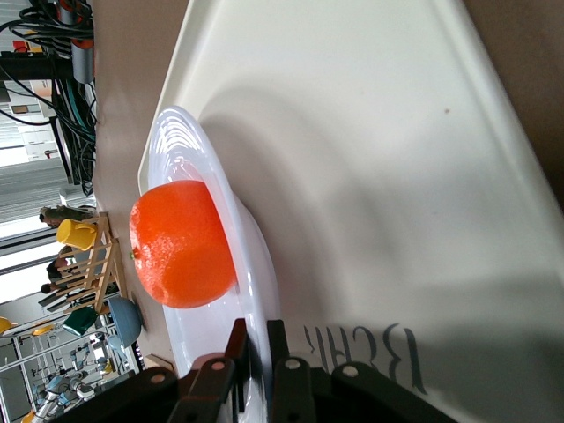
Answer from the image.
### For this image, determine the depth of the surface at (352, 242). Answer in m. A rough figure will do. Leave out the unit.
0.14

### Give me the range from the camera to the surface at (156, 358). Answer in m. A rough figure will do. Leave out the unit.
0.79

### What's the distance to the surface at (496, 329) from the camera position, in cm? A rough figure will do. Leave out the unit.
10

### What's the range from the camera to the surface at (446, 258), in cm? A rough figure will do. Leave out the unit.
10

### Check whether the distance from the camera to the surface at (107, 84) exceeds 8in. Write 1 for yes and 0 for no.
1

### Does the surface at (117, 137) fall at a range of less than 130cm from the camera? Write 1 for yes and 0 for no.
1

